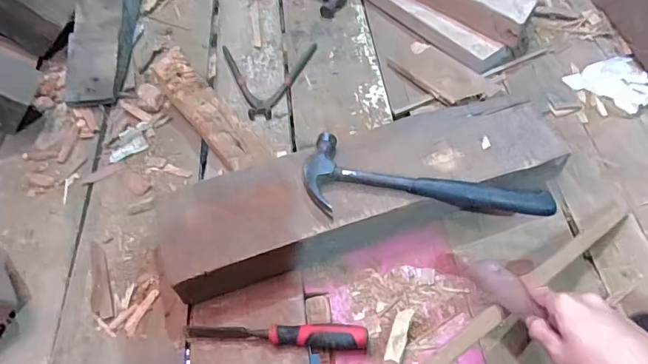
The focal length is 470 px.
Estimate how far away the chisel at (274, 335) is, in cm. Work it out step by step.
Opposite edges: (187, 336), (368, 336)
Real size across the view ~ 23.4 cm
Apparent size = 368 - 187 = 181 px
Distance = focal length * real size / apparent size = 470 * 23.4 / 181 = 60.8 cm
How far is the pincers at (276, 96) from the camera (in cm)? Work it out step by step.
Opposite edges: (221, 47), (317, 47)
Real size across the view ~ 18.1 cm
Apparent size = 317 - 221 = 96 px
Distance = focal length * real size / apparent size = 470 * 18.1 / 96 = 88.6 cm
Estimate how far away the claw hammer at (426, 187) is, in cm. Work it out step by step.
Opposite edges: (315, 150), (555, 214)
Real size across the view ~ 33.1 cm
Apparent size = sqrt((555 - 315)**2 + (214 - 150)**2) = 248 px
Distance = focal length * real size / apparent size = 470 * 33.1 / 248 = 62.7 cm
